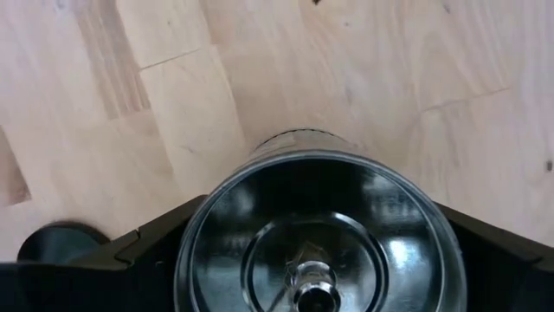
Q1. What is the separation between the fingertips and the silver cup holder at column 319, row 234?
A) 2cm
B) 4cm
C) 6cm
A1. B) 4cm

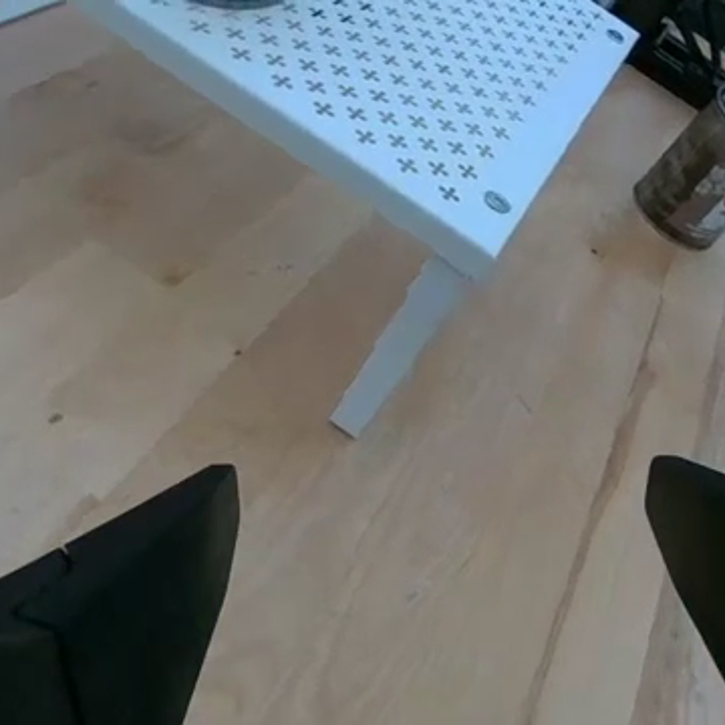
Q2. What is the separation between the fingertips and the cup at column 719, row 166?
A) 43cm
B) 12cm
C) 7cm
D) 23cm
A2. A) 43cm

